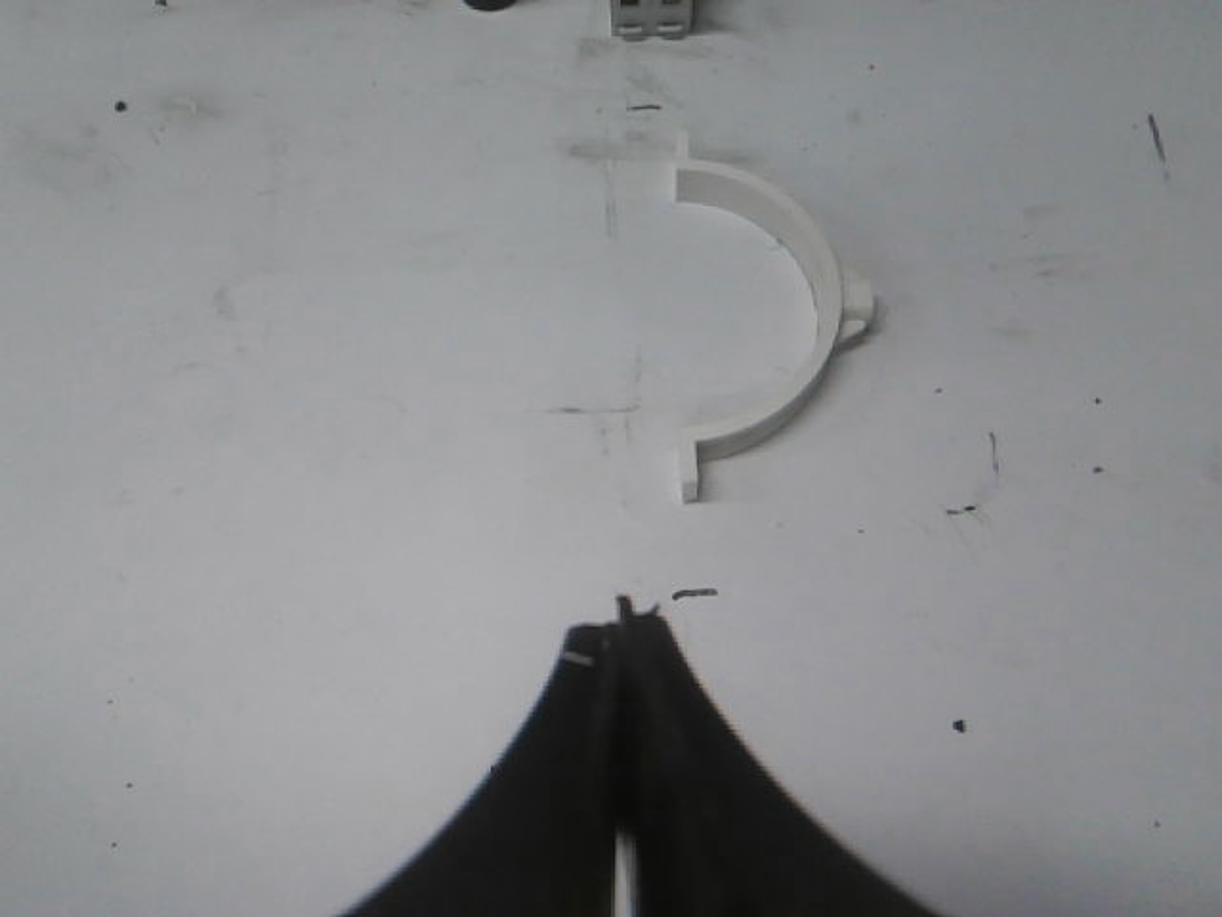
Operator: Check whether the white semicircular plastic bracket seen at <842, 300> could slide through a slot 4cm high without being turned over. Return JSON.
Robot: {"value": true}
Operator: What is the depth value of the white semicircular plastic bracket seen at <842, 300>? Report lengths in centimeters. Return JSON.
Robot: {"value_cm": 34.6}
